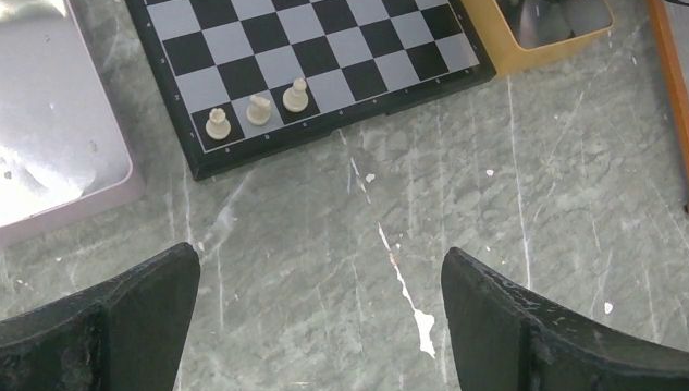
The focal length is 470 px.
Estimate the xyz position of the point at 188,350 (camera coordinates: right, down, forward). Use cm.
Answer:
(-11.0, 10.9, 32.8)

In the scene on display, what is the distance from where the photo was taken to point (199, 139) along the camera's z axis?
34.8 centimetres

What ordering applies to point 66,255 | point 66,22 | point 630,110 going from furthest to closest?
point 630,110, point 66,22, point 66,255

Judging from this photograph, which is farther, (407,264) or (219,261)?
(407,264)

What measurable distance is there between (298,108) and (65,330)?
0.305 m

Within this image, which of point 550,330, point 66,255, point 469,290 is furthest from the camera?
point 66,255

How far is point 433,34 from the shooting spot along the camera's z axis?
422 millimetres

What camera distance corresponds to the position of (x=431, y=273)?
0.386m

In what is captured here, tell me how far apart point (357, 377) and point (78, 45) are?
1.087 ft

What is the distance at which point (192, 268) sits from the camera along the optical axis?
14.2cm

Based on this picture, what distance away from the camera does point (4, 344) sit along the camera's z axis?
6.9 cm

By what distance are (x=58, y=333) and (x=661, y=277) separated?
50.6 centimetres

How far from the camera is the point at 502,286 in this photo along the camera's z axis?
10.7 centimetres

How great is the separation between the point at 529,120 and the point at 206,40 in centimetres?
29.9

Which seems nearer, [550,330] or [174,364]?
[550,330]

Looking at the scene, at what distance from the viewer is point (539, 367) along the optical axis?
3.07 inches

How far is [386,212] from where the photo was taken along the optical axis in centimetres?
38.9

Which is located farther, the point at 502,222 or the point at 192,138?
the point at 502,222

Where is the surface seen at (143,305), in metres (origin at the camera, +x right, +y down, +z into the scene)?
(-0.046, 0.025, 0.105)

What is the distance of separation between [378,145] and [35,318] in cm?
33.4

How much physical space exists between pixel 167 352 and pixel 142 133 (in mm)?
273

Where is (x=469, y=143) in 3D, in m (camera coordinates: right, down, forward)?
(0.112, -0.047, 0.424)

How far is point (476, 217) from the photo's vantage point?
40.9 centimetres
